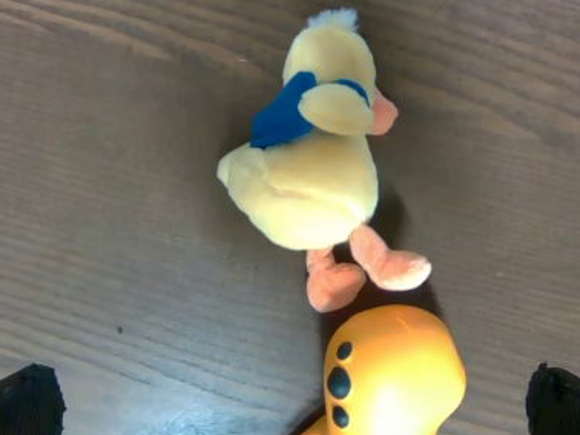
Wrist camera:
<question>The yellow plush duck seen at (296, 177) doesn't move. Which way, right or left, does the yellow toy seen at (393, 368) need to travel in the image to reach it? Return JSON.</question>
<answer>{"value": "left"}</answer>
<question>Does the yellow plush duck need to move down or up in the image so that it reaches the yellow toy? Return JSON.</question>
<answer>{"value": "down"}</answer>
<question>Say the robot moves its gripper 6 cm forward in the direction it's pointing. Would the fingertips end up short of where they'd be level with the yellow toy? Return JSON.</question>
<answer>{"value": true}</answer>
